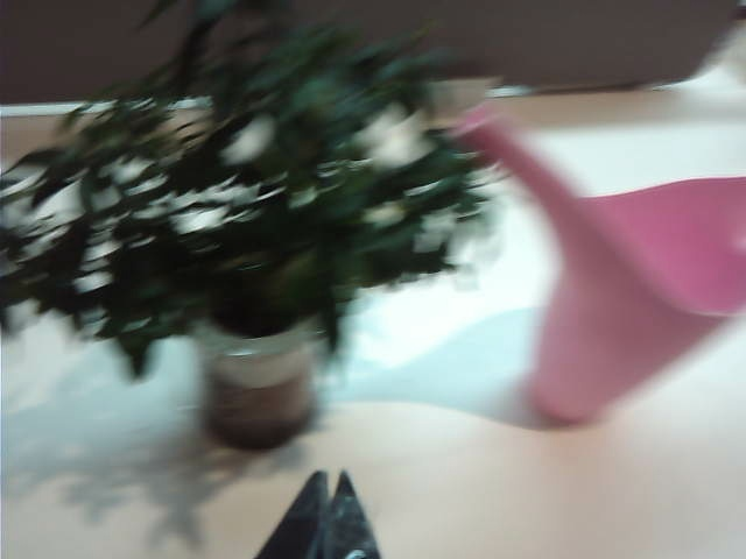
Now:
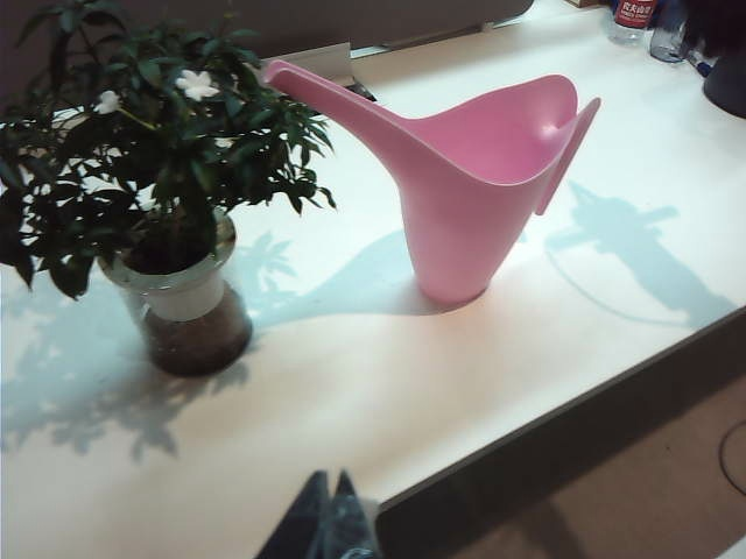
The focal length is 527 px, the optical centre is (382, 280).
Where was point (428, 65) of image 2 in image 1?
[567, 118]
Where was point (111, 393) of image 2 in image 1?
[146, 449]
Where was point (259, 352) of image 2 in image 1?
[323, 433]
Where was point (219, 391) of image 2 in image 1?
[274, 476]
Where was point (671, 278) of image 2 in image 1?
out of view
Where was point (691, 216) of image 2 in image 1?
out of view
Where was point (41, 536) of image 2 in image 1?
out of view
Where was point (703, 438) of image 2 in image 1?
out of view
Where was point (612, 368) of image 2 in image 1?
out of view
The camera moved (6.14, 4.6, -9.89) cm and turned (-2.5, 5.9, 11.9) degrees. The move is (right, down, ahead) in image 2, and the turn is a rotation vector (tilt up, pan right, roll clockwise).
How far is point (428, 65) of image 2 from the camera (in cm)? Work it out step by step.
In image 1: (567, 118)
Lens distortion: small
Without the rotation = (567, 118) rotated by (2.5, -5.9, -11.9) degrees = (472, 68)
Parallax in x = 472 - 428 = 44 px
Pixels from centre = 472 - 382 = 90 px
Depth = (focal length * move right - pixels from centre * move ahead) / parallax = (527 * 6.14 - 90 * (-9.89)) / 44 = (3235.78 - (-890.1)) / 44 = 4125.88 / 44 = 93.8 cm
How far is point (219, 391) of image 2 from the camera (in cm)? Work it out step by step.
In image 1: (274, 476)
Lens distortion: small
Without the rotation = (274, 476) rotated by (2.5, -5.9, -11.9) degrees = (260, 478)
Parallax in y = 478 - 391 = 87 px
Pixels from centre = 478 - 280 = 198 px
Depth = (focal length * move down - pixels from centre * move ahead) / parallax = (527 * 4.6 - 198 * (-9.89)) / 87 = (2424.2 - (-1958.22)) / 87 = 4382.42 / 87 = 50.4 cm
